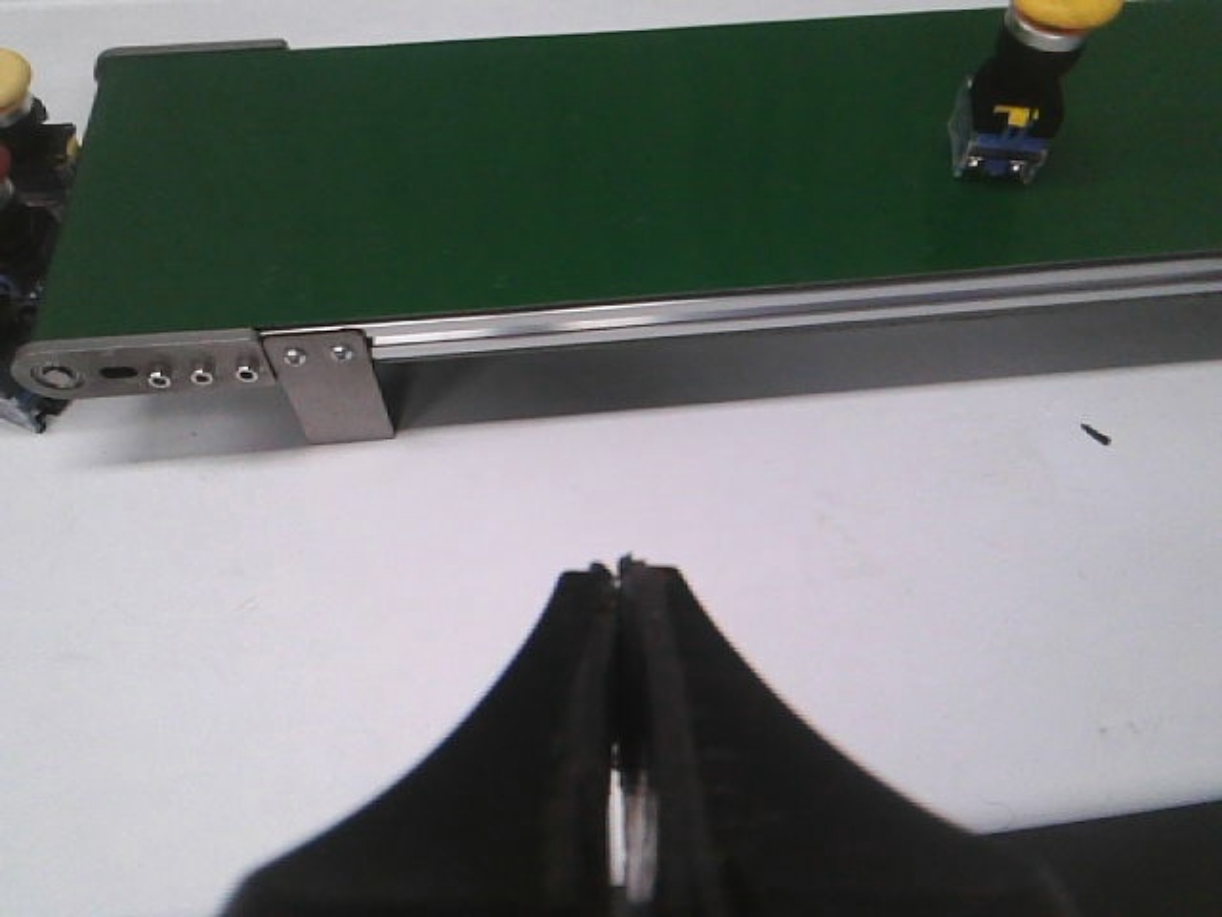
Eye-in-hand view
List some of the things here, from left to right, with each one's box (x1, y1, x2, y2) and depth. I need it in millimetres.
green board: [38, 0, 1222, 340]; 351 mm
black and yellow device: [949, 0, 1123, 183]; 340 mm

